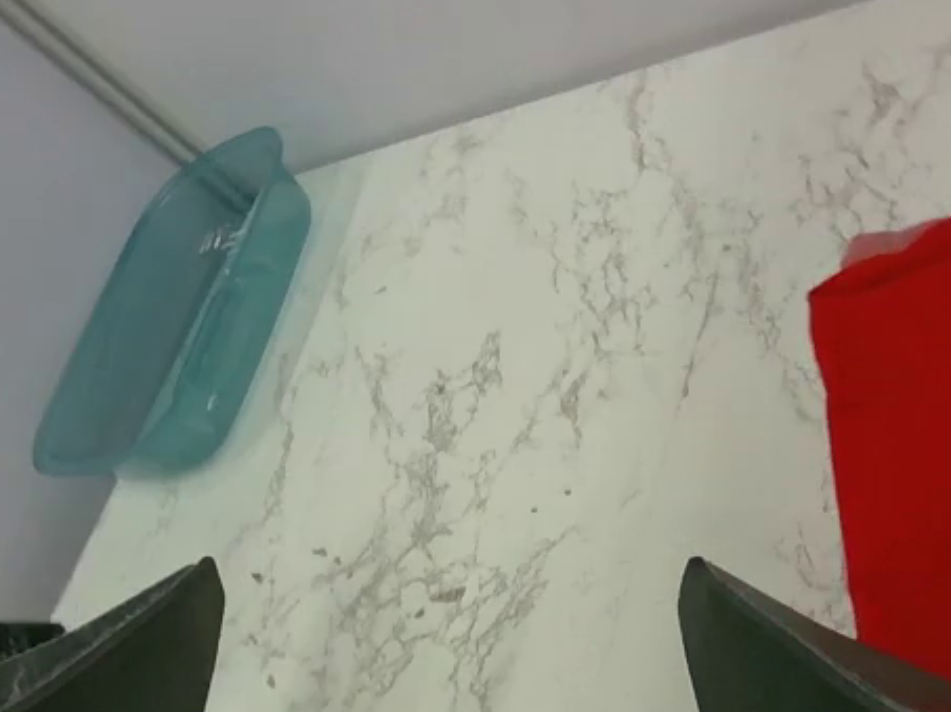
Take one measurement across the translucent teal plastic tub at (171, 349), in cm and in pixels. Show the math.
True span: about 34.5 cm
Opposite edges: (115, 469), (273, 130)
Span in the image = sqrt((273 - 115)^2 + (469 - 130)^2) = 374 px
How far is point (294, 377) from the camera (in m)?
0.691
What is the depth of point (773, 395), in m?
0.408
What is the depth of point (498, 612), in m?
0.453
